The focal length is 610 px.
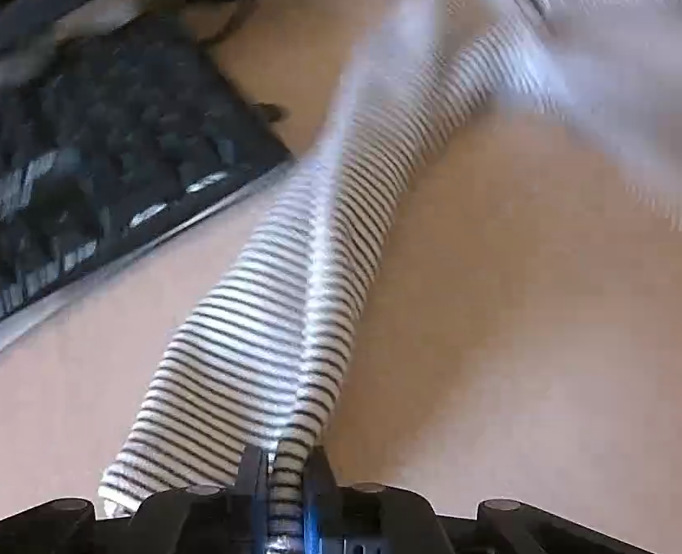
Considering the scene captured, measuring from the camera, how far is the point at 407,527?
88 millimetres

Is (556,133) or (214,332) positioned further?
(556,133)

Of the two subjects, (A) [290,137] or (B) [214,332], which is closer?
(B) [214,332]

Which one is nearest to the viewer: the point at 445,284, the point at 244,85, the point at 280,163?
the point at 445,284

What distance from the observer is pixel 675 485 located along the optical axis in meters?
0.161

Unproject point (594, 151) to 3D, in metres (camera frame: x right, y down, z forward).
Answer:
(0.115, -0.057, 0.256)

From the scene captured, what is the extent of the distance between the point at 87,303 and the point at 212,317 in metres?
0.108

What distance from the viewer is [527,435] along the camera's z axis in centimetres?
18.2

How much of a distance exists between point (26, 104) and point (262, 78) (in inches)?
5.15

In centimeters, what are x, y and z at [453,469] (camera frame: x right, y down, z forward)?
(3.5, 5.8, 17.9)

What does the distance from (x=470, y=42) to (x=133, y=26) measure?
176mm

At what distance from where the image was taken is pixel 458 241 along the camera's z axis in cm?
23.6

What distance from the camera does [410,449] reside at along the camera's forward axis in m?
0.186

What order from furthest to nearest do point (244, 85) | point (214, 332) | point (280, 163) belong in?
point (244, 85), point (280, 163), point (214, 332)

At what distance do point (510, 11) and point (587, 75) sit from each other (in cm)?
5.4

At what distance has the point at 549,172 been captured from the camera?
9.90 inches

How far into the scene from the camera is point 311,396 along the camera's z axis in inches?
6.28

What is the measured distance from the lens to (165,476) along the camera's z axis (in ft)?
0.457

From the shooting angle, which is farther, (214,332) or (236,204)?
(236,204)

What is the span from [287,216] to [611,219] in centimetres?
13.1

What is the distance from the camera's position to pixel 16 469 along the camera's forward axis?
0.200m

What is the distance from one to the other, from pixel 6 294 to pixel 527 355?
208 mm

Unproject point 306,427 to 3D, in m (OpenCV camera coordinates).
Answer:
(-0.009, 0.038, 0.152)
